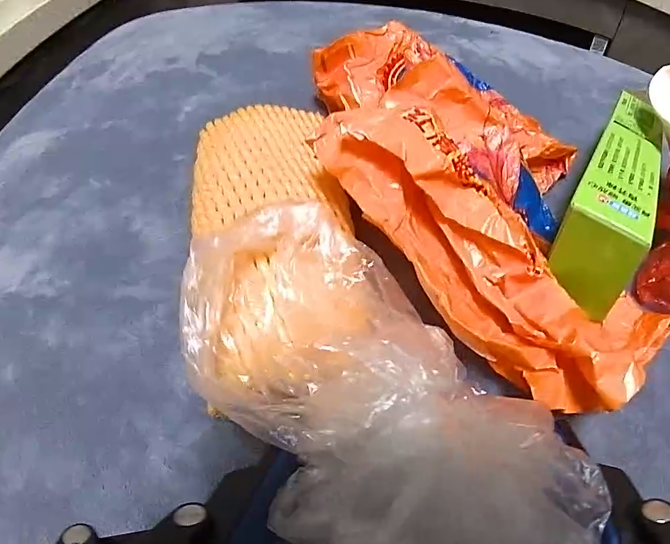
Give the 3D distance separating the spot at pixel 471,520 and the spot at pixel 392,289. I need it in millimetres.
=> roughly 70 mm
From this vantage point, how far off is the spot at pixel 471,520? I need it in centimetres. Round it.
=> roughly 7 cm
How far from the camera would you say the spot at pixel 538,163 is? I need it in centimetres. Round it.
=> roughly 18 cm
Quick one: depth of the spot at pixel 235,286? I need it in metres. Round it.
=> roughly 0.12 m
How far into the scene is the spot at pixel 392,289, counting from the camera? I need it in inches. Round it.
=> roughly 5 in
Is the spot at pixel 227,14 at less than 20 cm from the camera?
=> no
